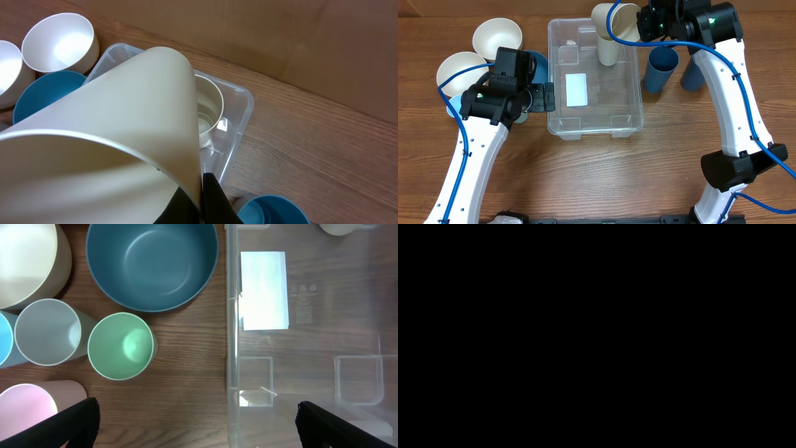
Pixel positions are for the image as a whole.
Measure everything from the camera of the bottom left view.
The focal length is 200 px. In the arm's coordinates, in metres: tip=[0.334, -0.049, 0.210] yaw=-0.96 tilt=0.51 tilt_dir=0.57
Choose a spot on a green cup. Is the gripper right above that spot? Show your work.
Green cup: at (120, 345)
Spot straight below the gripper: (196, 366)
Gap right in the image ≈ -0.114 m
Gap up in the image ≈ 0.031 m
Image right, in the arm's axes = (cos(yaw), sin(yaw)) = (cos(-0.96), sin(-0.96)) = (0.574, -0.819)
Image up, in the arm's axes = (-sin(yaw), cos(yaw)) = (0.819, 0.574)
Move = gap right · image right + gap up · image up = -0.114 · (0.574, -0.819) + 0.031 · (0.819, 0.574) = (-0.040, 0.111) m
Goal = tip + move = (0.334, -0.049) + (-0.040, 0.111) = (0.294, 0.062) m
Length of the move = √((-0.040)² + 0.111²) = 0.118 m
Lined up (within 0.02 m)? 0.118 ≥ 0.02, so no
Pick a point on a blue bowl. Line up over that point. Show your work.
Blue bowl: at (152, 264)
Spot straight below the gripper: (196, 366)
Gap right in the image ≈ -0.072 m
Gap up in the image ≈ 0.159 m
Image right, in the arm's axes = (cos(yaw), sin(yaw)) = (cos(-0.96), sin(-0.96)) = (0.574, -0.819)
Image up, in the arm's axes = (-sin(yaw), cos(yaw)) = (0.819, 0.574)
Move = gap right · image right + gap up · image up = -0.072 · (0.574, -0.819) + 0.159 · (0.819, 0.574) = (0.089, 0.150) m
Goal = tip + move = (0.334, -0.049) + (0.089, 0.150) = (0.423, 0.101) m
Length of the move = √(0.089² + 0.150²) = 0.174 m
Lined up before the move (within 0.02 m)? 0.174 ≥ 0.02, so no
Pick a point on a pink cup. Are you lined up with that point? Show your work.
Pink cup: at (31, 407)
Spot straight below the gripper: (196, 366)
Gap right in the image ≈ -0.222 m
Gap up in the image ≈ -0.053 m
Image right, in the arm's axes = (cos(yaw), sin(yaw)) = (cos(-0.96), sin(-0.96)) = (0.574, -0.819)
Image up, in the arm's axes = (-sin(yaw), cos(yaw)) = (0.819, 0.574)
Move = gap right · image right + gap up · image up = -0.222 · (0.574, -0.819) + (-0.053) · (0.819, 0.574) = (-0.171, 0.151) m
Goal = tip + move = (0.334, -0.049) + (-0.171, 0.151) = (0.163, 0.102) m
Length of the move = √((-0.171)² + 0.151²) = 0.228 m
Lined up (within 0.02 m)? 0.228 ≥ 0.02, so no
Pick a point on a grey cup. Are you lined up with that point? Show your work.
Grey cup: at (49, 331)
Spot straight below the gripper: (196, 366)
Gap right in the image ≈ -0.203 m
Gap up in the image ≈ 0.049 m
Image right, in the arm's axes = (cos(yaw), sin(yaw)) = (cos(-0.96), sin(-0.96)) = (0.574, -0.819)
Image up, in the arm's axes = (-sin(yaw), cos(yaw)) = (0.819, 0.574)
Move = gap right · image right + gap up · image up = -0.203 · (0.574, -0.819) + 0.049 · (0.819, 0.574) = (-0.076, 0.194) m
Goal = tip + move = (0.334, -0.049) + (-0.076, 0.194) = (0.258, 0.145) m
Length of the move = √((-0.076)² + 0.194²) = 0.208 m
Lined up (within 0.02 m)? 0.208 ≥ 0.02, so no
